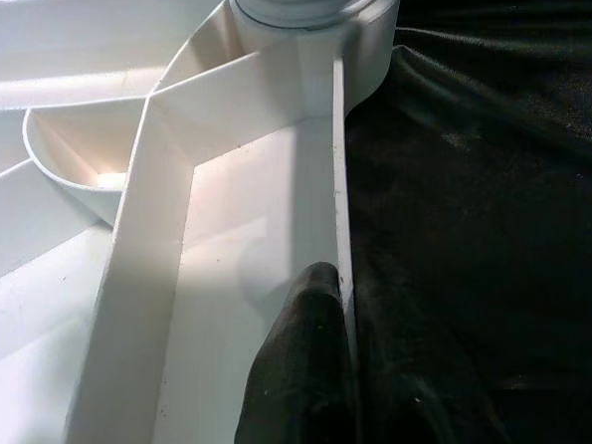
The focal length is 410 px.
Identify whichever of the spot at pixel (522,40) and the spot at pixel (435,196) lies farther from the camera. spot at pixel (522,40)
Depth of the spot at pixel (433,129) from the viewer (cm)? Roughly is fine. 16
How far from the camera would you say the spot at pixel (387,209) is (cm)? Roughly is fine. 14
